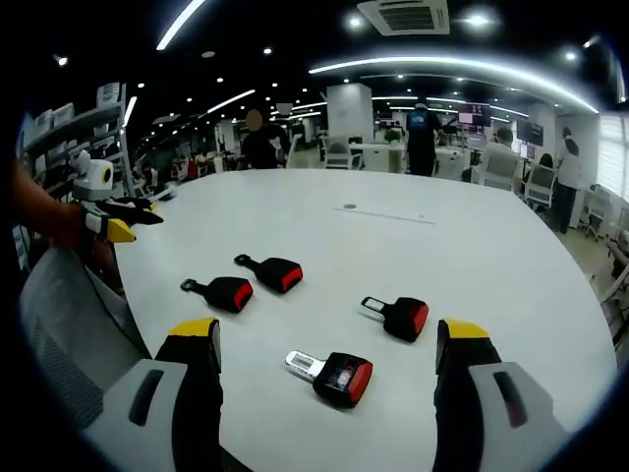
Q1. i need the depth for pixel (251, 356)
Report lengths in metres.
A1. It's about 0.201 m away.

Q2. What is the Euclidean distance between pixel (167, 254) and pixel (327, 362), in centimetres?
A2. About 40.9 cm.

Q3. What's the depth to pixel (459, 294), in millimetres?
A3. About 288 mm from the camera.

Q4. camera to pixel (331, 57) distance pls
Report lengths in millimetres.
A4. Estimated at 3319 mm.

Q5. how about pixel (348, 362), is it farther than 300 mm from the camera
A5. No

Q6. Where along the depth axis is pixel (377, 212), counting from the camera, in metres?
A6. Close to 0.604 m.

